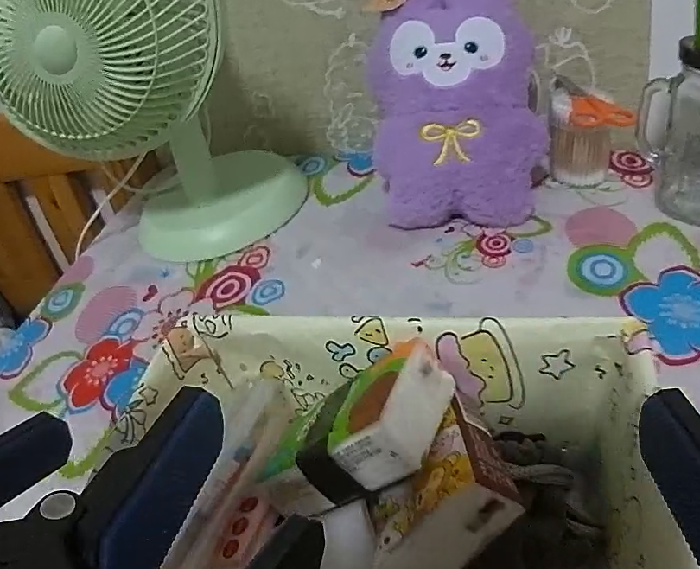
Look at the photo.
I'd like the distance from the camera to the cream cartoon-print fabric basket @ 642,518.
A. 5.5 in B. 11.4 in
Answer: A
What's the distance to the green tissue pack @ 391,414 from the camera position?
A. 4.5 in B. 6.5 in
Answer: B
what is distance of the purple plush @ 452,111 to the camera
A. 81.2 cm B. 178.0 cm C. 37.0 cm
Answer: C
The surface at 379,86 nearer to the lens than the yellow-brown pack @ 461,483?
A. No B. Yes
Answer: A
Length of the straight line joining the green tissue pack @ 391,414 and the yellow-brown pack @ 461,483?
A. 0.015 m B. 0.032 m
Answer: B
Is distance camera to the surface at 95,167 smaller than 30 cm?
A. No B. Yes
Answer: A
